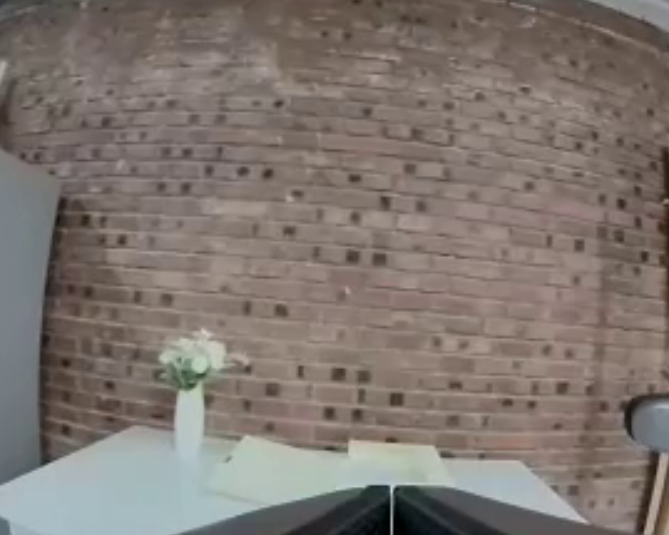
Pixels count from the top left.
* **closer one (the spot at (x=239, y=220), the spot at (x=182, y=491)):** The spot at (x=182, y=491).
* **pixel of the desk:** (x=75, y=511)
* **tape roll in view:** NO.
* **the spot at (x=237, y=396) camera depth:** 1.048 m.
